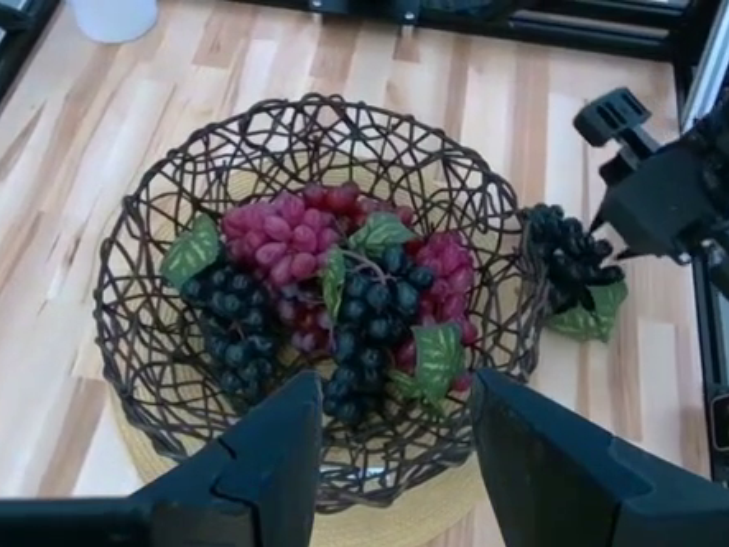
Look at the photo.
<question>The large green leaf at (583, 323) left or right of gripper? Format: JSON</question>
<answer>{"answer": "right"}</answer>
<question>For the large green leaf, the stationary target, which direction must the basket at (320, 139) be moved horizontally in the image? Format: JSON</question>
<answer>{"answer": "right"}</answer>
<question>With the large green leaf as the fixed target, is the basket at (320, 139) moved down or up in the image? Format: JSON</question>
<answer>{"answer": "down"}</answer>
